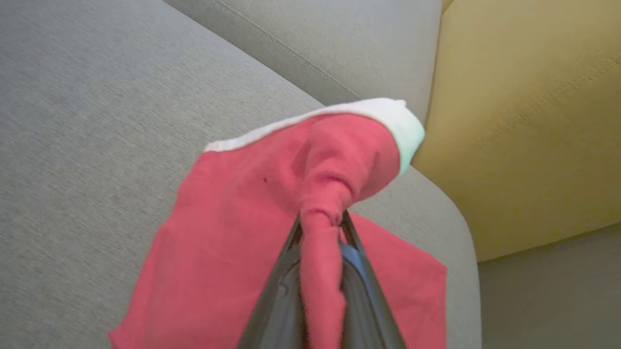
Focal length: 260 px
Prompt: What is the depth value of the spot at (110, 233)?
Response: 172mm

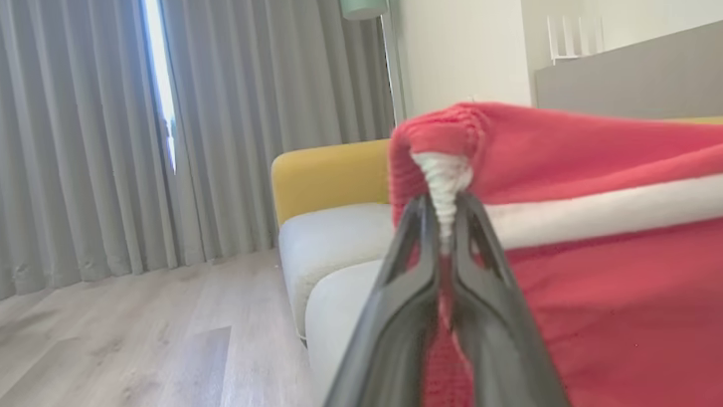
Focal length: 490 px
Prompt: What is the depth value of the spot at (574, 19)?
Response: 1627mm

